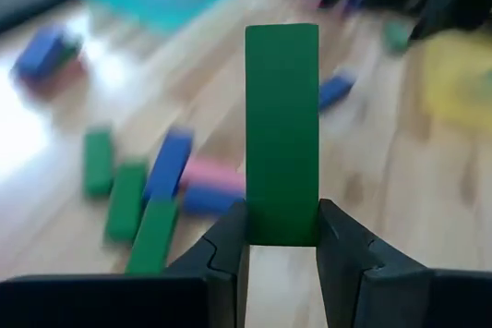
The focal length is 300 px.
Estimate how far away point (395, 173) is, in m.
0.30
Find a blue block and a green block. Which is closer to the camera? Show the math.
Blue block: pixel (161, 189), depth ≈ 24.9 cm
Green block: pixel (282, 44), depth ≈ 10.1 cm
Depths: 10.1 < 24.9
Closer to the camera: green block
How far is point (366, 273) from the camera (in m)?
0.06
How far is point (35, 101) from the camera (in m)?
0.32
